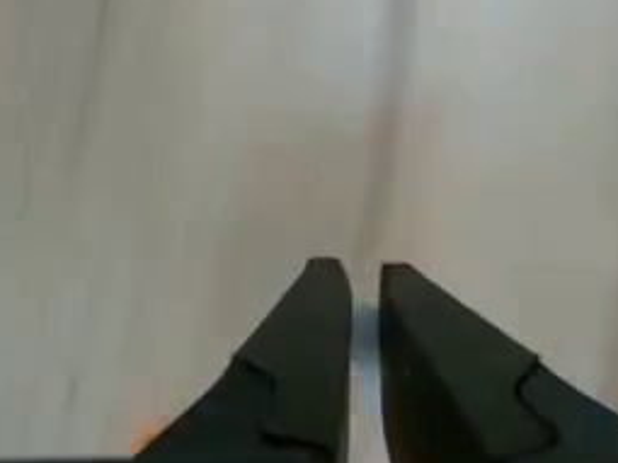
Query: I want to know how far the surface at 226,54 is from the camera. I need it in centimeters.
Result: 14.8 cm
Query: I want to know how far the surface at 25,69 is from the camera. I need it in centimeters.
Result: 14.4 cm
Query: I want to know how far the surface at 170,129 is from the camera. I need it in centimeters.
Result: 15.0 cm
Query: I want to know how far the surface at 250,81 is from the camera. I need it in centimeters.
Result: 15.0 cm
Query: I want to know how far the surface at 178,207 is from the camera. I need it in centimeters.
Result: 15.3 cm
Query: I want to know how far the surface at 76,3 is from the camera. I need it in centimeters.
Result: 14.2 cm
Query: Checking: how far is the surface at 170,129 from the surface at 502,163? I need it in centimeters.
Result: 6.7 cm
